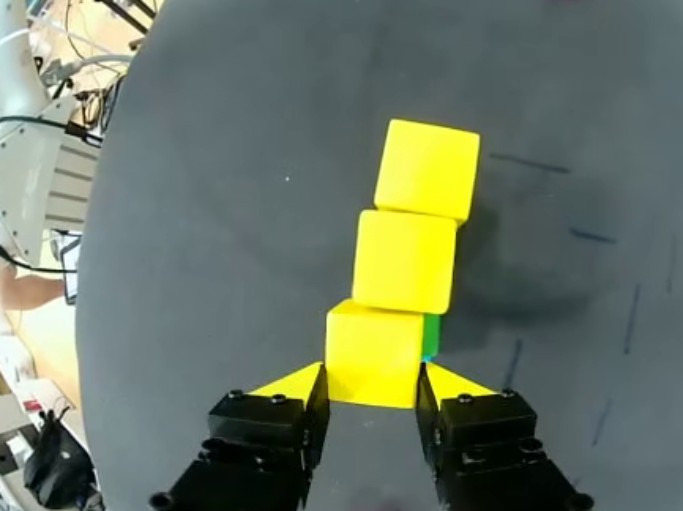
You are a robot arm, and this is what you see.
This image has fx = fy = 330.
Width of the small yellow cube near (371, 344) please. Report lengths in centimeters.
Answer:
2.8 cm
What distance is the small yellow cube near (371, 344) from the camera at in centimeters?
Answer:
9.6 cm
